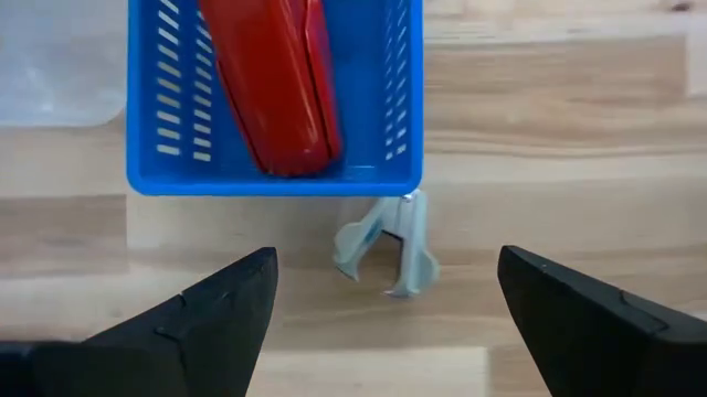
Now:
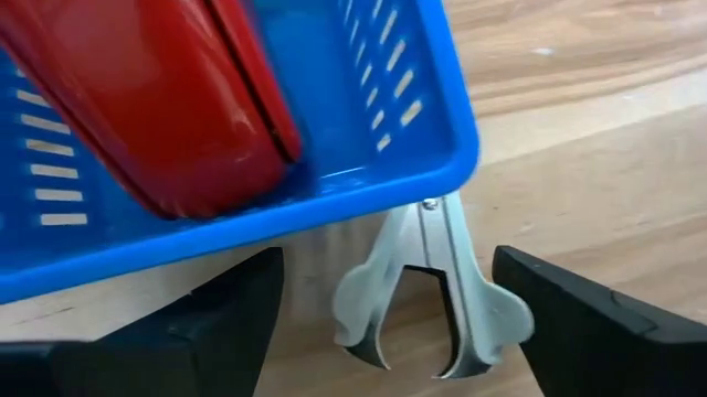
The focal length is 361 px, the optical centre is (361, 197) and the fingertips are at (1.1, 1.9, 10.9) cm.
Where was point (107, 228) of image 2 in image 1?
[218, 165]
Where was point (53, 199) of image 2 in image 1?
[200, 144]
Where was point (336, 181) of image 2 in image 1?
[355, 172]
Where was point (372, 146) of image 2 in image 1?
[382, 156]
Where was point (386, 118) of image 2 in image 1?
[392, 144]
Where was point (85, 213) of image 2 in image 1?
[210, 155]
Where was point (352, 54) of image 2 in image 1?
[385, 97]
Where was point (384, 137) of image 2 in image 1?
[389, 153]
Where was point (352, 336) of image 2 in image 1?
[343, 258]
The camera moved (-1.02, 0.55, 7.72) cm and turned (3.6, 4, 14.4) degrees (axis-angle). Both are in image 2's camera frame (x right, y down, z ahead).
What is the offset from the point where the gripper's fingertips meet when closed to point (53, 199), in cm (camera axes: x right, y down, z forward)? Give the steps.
In image 1: (200, 144)
Lens distortion: small
With the camera's turn undone = (200, 144) rotated by (-3.6, -4, -14.4) degrees = (164, 211)
Parallax in x = 164 - 53 = 111 px
Pixels from centre = 164 - 361 = -197 px
Depth = (focal length * move right - pixels from centre * move ahead) / parallax = (361 * (-1.02) - (-197) * 7.72) / 111 = (-368.22 - (-1520.84)) / 111 = 1152.62 / 111 = 10.4 cm
Right of the camera = (x - centre x) * depth / focal length = (53 - 361) * 10.4 / 361 = -8.9 cm
Down from the camera = (y - centre y) * depth / focal length = (199 - 197) * 10.4 / 361 = 0.1 cm
Offset = (right, down, depth) - fingertips = (-8.9, 0.1, 10.4) - (1.1, 1.9, 10.9) = (-10.0, -1.8, -0.5) cm
Between the fingers? no
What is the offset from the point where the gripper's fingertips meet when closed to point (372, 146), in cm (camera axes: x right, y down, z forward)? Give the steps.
In image 1: (382, 156)
Lens distortion: small
With the camera's turn undone = (382, 156) rotated by (-3.6, -4, -14.4) degrees = (349, 178)
Parallax in y = 178 - 146 = 32 px
Pixels from centre = 178 - 197 = -19 px
Depth = (focal length * move down - pixels from centre * move ahead) / parallax = (361 * 0.55 - (-19) * 7.72) / 32 = (198.55 - (-146.68)) / 32 = 345.23 / 32 = 10.8 cm
Right of the camera = (x - centre x) * depth / focal length = (372 - 361) * 10.8 / 361 = 0.3 cm
Down from the camera = (y - centre y) * depth / focal length = (146 - 197) * 10.8 / 361 = -1.5 cm
Offset = (right, down, depth) - fingertips = (0.3, -1.5, 10.8) - (1.1, 1.9, 10.9) = (-0.8, -3.4, -0.1) cm
Between the fingers? no
